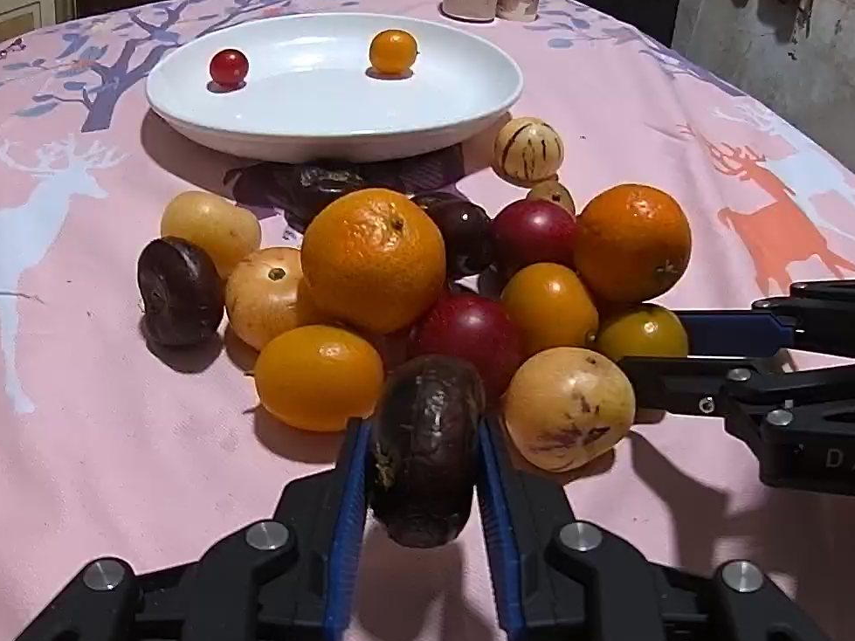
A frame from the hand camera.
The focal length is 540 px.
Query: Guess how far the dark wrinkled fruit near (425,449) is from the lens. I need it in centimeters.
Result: 9.5cm
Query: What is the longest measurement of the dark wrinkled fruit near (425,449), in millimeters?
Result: 40mm
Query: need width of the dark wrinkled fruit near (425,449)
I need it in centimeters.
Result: 2.1cm
